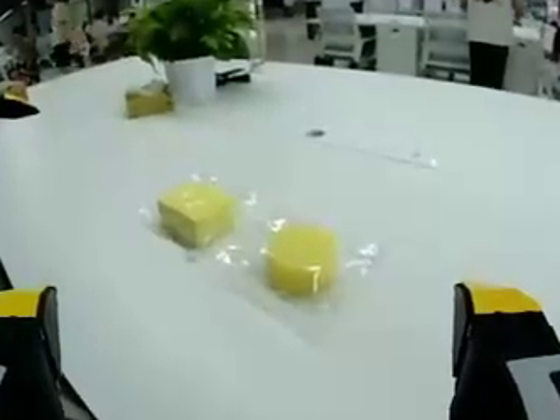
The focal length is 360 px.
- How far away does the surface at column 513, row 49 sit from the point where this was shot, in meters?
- 2.219 meters
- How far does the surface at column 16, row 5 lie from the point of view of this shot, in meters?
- 4.013 meters
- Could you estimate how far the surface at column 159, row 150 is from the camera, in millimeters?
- 675 millimeters
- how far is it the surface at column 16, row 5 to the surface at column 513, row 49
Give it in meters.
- 6.929 meters
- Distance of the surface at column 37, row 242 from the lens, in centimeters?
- 42.9 centimeters
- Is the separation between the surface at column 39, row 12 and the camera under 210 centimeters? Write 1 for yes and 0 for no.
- 0
